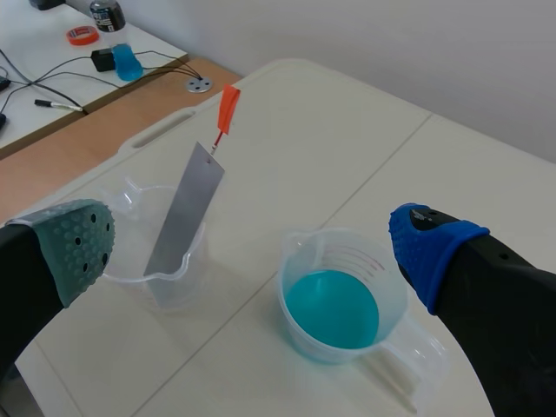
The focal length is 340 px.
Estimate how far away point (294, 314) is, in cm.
28.8
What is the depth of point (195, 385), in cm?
27.5
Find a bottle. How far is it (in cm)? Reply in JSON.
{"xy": [107, 21], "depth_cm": 79.8}
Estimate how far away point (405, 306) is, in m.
0.230
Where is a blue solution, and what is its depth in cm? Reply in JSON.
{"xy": [128, 67], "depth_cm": 90.9}
